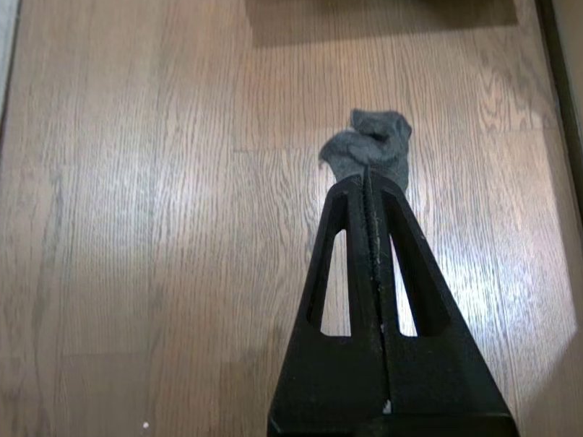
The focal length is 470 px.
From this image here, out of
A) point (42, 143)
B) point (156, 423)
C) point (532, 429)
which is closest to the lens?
point (532, 429)

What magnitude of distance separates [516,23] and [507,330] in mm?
485

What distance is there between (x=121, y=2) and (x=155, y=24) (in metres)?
0.085

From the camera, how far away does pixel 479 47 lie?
71.0 centimetres

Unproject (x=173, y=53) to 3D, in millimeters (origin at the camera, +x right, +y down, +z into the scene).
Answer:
(-200, -279, 780)

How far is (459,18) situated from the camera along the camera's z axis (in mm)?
726

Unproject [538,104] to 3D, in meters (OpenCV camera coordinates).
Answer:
(0.377, -0.176, 0.679)

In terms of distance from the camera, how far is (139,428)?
64.9 centimetres

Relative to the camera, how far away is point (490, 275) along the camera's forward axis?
0.627m

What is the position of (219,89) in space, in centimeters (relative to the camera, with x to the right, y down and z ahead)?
(-11.8, -21.1, 75.2)

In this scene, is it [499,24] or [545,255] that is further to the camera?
[499,24]

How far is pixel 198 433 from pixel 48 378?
9.18 inches

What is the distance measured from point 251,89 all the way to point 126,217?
0.276 metres

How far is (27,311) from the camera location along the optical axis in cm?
71.2

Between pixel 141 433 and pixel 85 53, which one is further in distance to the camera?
pixel 85 53

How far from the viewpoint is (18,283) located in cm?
72.5

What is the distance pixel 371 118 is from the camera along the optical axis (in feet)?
2.121

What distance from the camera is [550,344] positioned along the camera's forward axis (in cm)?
59.7

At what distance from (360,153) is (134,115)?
375 millimetres

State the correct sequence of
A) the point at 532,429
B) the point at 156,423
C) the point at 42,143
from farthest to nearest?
the point at 42,143 > the point at 156,423 > the point at 532,429

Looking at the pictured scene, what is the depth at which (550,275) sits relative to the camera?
618mm

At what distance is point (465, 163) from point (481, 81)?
14.0 centimetres

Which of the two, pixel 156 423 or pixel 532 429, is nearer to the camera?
pixel 532 429
